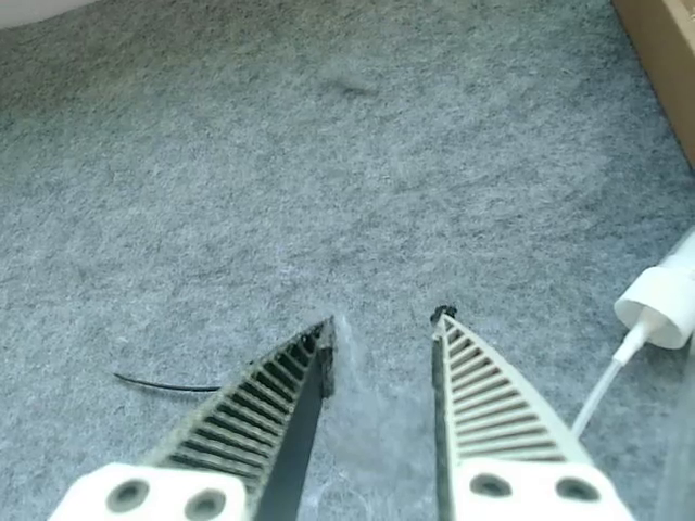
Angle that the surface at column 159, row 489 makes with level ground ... 40°
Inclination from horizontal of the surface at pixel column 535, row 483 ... 45°
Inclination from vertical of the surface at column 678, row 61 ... 1°
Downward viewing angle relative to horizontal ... 57°
